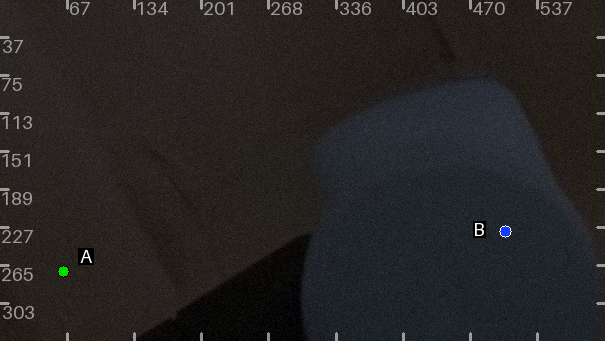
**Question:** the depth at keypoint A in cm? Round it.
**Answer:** 19 centimetres from the camera.

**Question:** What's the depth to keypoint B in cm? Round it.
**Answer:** 8 centimetres from the camera.

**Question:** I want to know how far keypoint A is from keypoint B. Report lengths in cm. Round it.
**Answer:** Straight line: 14 centimetres.

